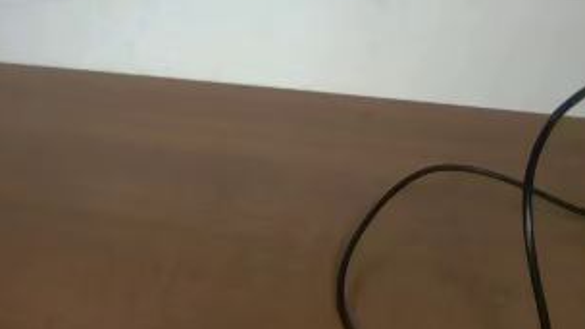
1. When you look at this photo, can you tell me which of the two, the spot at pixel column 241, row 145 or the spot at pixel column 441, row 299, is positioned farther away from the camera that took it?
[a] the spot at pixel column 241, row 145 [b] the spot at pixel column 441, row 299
a
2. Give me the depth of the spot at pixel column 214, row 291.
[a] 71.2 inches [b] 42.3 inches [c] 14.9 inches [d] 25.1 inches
c
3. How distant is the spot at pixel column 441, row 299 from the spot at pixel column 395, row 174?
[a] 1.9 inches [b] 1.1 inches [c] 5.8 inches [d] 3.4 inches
c
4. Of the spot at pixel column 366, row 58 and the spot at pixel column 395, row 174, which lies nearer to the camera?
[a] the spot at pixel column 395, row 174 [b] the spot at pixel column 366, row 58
a
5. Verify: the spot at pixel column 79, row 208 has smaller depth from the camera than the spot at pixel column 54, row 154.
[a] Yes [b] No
a
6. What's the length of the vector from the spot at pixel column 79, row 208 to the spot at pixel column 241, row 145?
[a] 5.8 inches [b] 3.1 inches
a
